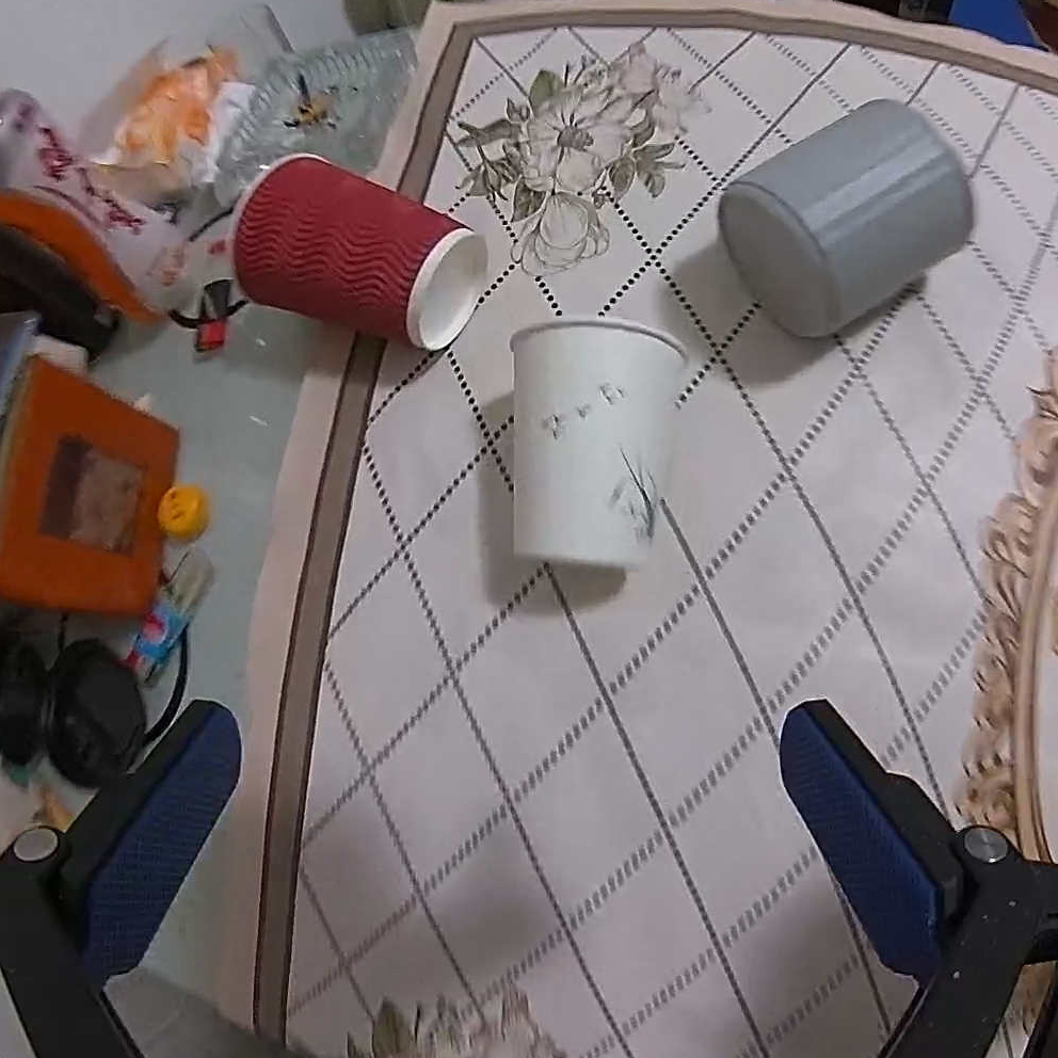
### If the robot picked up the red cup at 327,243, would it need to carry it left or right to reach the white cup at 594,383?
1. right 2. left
1

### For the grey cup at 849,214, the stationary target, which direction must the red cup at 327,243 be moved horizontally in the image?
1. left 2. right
2

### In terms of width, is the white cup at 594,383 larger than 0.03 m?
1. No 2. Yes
2

